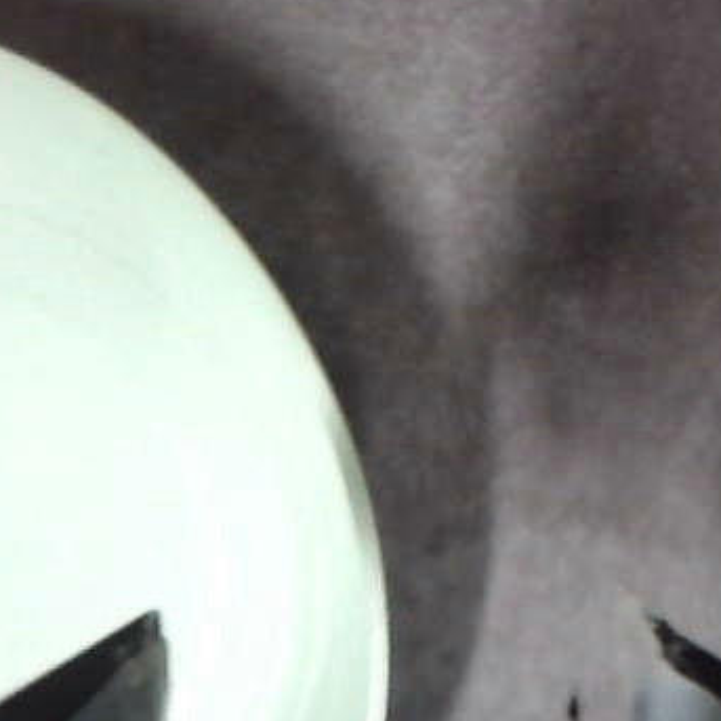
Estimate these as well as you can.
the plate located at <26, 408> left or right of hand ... Left.
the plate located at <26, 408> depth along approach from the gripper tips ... 6.9 cm.
